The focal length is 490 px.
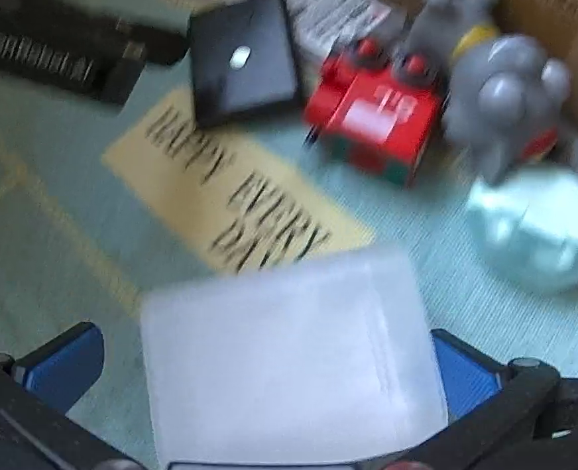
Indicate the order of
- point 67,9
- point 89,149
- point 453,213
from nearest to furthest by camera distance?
point 67,9 < point 453,213 < point 89,149

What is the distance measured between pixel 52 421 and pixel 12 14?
0.10 meters

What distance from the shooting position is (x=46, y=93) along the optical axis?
22.7cm

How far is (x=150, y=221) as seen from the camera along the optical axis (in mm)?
195

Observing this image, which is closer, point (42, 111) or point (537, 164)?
point (537, 164)

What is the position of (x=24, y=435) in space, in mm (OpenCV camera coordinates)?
(-39, 31, 62)

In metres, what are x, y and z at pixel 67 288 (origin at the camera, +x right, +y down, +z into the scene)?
(-0.089, 0.022, 0.184)

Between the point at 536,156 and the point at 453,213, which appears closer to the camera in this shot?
the point at 536,156

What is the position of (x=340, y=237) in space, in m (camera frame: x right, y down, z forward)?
(0.020, 0.001, 0.188)

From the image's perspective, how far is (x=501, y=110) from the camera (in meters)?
0.15

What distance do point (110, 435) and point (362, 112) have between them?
0.15 m

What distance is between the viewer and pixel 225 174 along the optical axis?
0.20m

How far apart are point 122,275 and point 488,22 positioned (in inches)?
6.89

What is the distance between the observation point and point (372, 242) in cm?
18.6

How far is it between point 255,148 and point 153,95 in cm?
6.0

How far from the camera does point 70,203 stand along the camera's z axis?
0.20 metres

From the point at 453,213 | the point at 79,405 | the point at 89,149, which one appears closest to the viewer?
the point at 79,405

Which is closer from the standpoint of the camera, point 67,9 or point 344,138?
point 67,9

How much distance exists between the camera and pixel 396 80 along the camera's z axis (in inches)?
7.19

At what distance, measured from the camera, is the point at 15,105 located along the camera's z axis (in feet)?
0.74

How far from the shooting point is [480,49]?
0.519 ft

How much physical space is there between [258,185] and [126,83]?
8.1cm

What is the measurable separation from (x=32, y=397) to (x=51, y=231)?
139 millimetres
